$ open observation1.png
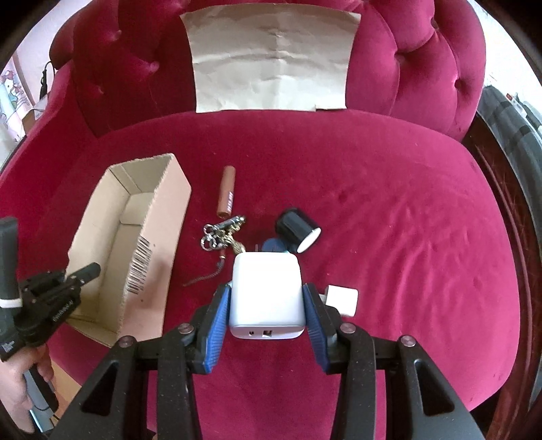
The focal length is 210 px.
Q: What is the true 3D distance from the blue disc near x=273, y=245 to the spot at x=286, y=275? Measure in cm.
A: ~10.8 cm.
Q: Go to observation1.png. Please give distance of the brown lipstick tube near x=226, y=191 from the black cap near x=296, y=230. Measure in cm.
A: ~10.4 cm.
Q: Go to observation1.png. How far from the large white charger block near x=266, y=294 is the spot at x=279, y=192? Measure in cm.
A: ~17.3 cm.
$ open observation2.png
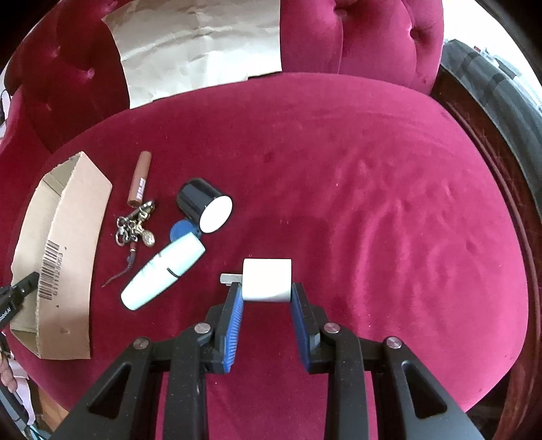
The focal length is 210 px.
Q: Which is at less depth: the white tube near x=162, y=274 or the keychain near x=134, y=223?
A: The white tube.
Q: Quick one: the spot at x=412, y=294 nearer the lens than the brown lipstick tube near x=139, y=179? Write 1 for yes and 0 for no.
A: 1
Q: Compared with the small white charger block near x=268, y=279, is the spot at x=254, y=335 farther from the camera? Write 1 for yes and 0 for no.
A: 1
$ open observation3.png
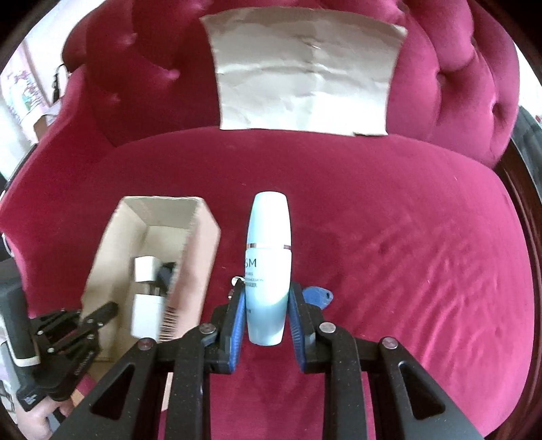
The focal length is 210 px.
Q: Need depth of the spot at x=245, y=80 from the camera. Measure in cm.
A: ~28.8 cm.
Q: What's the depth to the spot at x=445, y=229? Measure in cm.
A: ~21.1 cm.
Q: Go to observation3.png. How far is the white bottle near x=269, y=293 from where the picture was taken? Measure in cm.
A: ~10.4 cm.
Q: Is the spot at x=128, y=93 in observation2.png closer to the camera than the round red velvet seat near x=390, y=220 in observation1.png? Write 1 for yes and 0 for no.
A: 0
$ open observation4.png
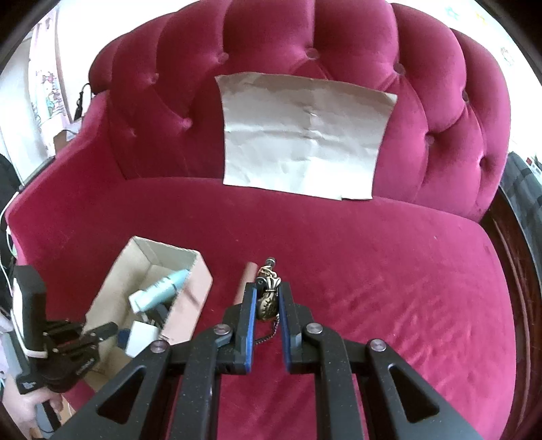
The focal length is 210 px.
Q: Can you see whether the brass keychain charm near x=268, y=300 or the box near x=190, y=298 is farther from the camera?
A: The box.
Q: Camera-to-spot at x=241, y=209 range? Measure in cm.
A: ~37.4 cm.
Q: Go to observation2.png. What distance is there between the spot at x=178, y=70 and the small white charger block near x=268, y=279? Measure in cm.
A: ~39.7 cm.
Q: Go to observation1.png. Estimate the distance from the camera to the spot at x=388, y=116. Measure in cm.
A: ~35.2 cm.
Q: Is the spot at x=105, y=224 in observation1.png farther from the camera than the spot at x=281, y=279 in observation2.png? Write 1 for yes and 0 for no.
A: 1
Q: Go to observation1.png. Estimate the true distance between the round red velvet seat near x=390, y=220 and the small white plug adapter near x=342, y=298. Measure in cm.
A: ~12.9 cm.
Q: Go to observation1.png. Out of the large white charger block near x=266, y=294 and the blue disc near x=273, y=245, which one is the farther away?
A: The blue disc.
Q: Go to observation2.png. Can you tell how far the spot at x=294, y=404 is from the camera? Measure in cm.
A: ~11.9 cm.
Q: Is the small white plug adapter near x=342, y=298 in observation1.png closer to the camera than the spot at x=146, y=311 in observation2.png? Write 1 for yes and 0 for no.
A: 0
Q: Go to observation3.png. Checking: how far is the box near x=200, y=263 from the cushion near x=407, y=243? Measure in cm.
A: ~23.7 cm.
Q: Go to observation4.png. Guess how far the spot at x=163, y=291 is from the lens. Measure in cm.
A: ~23.4 cm.
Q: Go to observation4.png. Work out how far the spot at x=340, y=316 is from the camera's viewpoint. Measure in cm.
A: ~24.0 cm.
